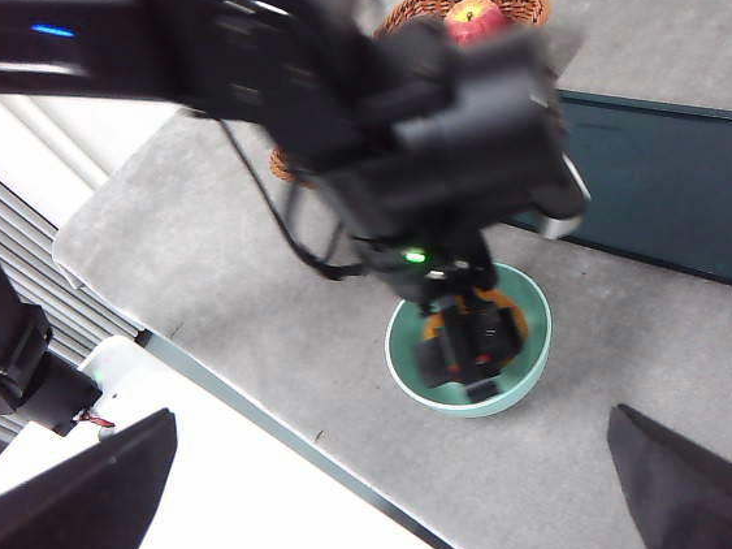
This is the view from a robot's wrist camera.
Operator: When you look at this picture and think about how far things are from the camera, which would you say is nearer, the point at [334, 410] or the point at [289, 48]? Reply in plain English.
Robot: Going with the point at [289, 48].
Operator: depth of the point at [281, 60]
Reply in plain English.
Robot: About 21.8 centimeters from the camera.
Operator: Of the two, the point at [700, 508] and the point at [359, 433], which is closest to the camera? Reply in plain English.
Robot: That would be the point at [700, 508].
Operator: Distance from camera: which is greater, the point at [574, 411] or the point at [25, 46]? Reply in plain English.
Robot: It's the point at [574, 411].
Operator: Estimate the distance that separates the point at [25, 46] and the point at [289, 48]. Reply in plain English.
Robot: The distance is about 9.4 centimeters.
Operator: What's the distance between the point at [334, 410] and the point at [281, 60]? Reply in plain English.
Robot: Best guess: 32.6 centimeters.
